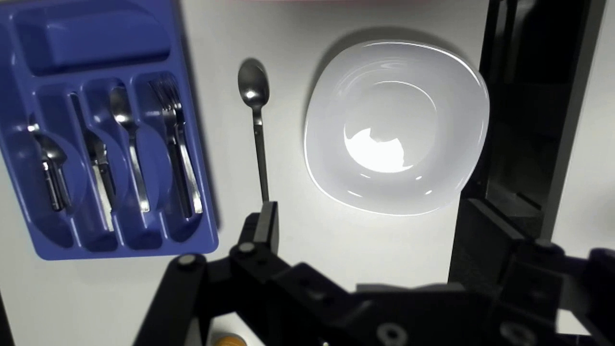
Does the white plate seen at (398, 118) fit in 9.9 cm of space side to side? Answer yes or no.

no

